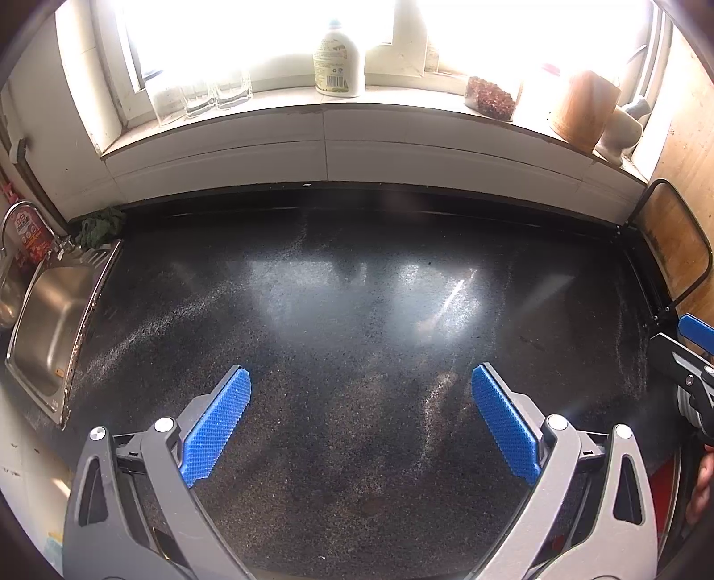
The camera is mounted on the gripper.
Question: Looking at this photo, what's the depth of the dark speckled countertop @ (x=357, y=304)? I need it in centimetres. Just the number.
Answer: 34.2

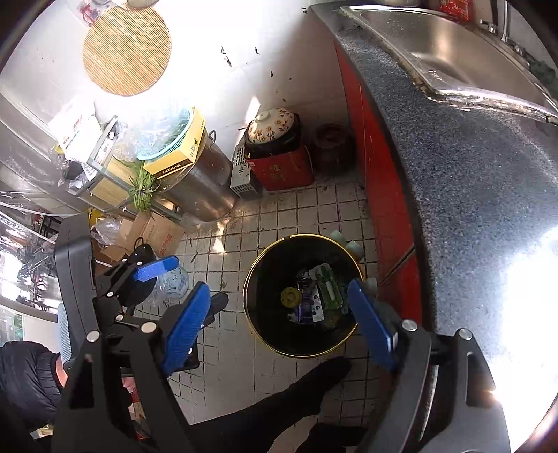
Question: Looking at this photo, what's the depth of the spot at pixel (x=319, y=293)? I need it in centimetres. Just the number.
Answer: 57.0

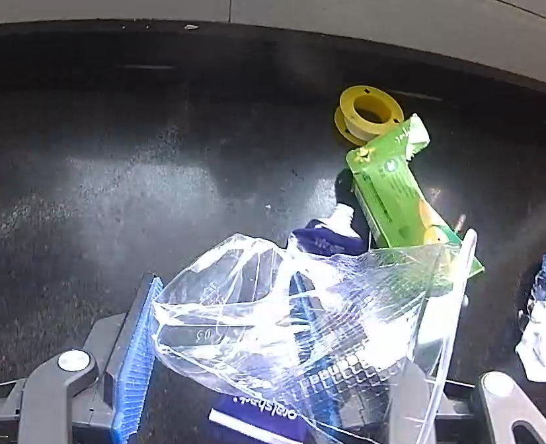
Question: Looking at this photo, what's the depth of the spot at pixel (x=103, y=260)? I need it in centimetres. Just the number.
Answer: 24.3

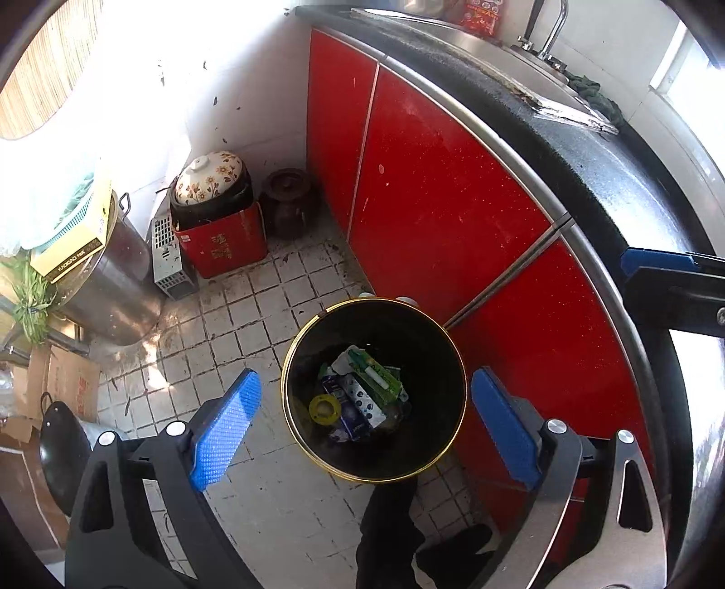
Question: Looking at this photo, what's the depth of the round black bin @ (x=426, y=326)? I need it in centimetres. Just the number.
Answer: 39.3

